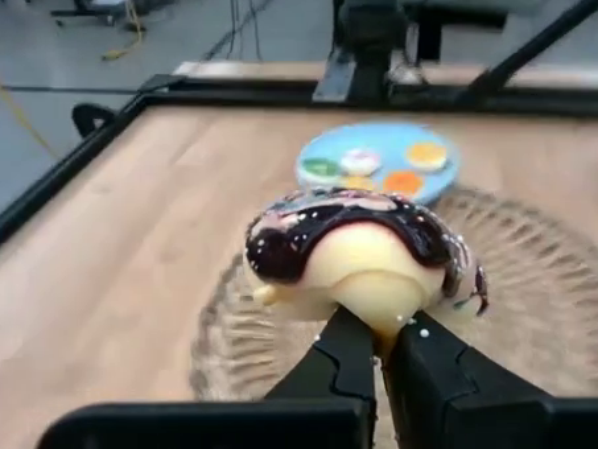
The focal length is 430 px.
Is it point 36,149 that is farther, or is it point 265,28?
point 265,28

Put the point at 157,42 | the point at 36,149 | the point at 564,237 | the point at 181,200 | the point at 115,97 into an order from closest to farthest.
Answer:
the point at 564,237, the point at 181,200, the point at 36,149, the point at 115,97, the point at 157,42

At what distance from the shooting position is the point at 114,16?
3.902 metres

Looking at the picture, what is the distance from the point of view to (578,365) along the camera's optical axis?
296mm

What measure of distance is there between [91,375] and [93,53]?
3.654 metres

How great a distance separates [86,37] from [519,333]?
13.867 feet

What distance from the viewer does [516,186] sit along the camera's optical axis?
18.19 inches

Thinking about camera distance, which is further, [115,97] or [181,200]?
[115,97]

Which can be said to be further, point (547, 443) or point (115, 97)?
point (115, 97)

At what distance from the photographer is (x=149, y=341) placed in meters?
0.369

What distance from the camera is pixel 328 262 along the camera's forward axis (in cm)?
10.0

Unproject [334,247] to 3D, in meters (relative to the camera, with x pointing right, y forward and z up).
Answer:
(0.009, 0.100, -0.005)

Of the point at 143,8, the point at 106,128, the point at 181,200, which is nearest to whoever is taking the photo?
the point at 181,200

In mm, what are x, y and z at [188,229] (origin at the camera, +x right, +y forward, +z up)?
(-119, 473, -5)

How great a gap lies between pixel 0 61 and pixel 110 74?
3.605 ft

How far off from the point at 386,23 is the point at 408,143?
0.171m

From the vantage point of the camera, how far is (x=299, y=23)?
137.78 inches

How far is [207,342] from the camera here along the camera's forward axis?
13.99 inches

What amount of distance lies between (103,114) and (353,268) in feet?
2.126

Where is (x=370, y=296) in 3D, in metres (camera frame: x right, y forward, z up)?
(0.016, 0.092, -0.016)

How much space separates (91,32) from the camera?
12.497ft

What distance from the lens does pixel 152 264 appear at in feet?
1.440

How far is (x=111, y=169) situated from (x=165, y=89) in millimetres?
206
